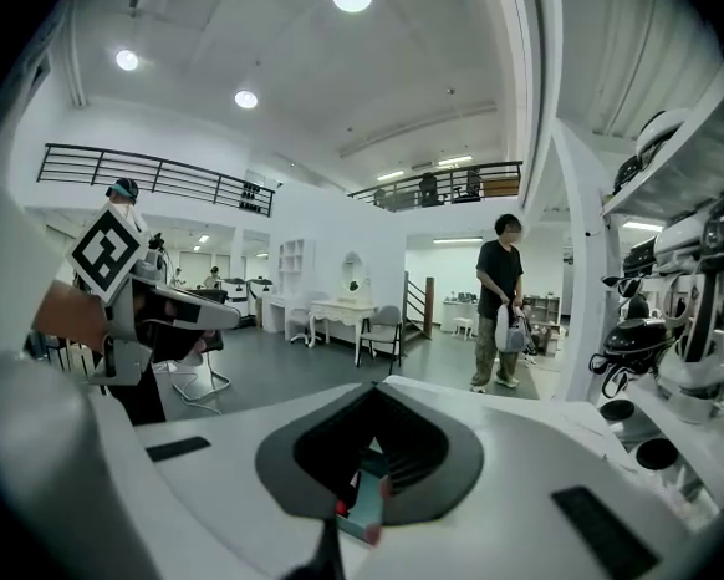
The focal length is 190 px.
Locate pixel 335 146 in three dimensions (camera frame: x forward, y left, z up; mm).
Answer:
(5975, 1055, 5265)

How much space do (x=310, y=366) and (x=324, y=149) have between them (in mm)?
7428

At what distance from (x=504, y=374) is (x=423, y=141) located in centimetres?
699.3

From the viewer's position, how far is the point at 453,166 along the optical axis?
18.640ft

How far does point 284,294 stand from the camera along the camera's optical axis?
12.864 feet

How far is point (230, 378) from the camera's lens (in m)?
1.78

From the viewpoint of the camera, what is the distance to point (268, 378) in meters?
1.91

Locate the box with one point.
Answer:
[371, 497]

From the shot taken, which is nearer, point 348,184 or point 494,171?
point 494,171

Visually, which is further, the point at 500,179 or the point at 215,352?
the point at 500,179

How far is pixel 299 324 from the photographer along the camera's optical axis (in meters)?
3.23

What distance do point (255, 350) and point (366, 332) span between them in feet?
5.79

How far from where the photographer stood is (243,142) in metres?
4.39

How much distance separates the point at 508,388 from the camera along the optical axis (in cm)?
166.9

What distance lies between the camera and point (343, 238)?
3118mm

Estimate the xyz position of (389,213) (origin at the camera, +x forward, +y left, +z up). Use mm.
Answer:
(2692, -409, 1150)

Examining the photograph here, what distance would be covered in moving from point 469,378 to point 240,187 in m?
6.69

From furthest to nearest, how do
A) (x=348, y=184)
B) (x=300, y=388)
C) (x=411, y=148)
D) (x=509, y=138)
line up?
(x=348, y=184)
(x=411, y=148)
(x=509, y=138)
(x=300, y=388)
